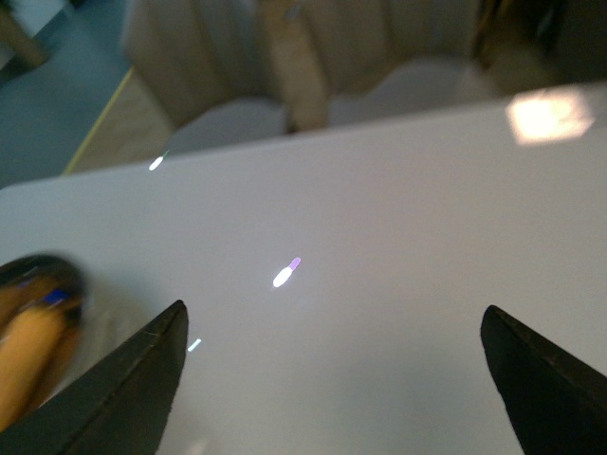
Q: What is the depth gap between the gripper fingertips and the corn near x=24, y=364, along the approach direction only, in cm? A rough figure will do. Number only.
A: 20
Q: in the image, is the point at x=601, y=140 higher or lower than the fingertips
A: higher
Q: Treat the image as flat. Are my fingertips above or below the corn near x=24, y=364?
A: above
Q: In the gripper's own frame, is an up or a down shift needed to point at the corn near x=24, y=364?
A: down
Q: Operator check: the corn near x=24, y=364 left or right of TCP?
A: left
